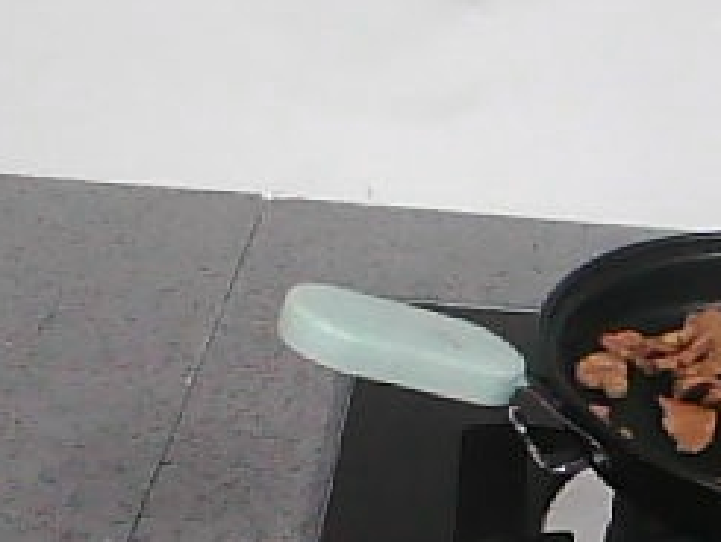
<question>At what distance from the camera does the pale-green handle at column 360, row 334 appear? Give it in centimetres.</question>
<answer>Close to 34.3cm.</answer>
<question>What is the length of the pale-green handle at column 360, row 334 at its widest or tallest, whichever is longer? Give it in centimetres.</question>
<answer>It's about 6.4cm long.</answer>
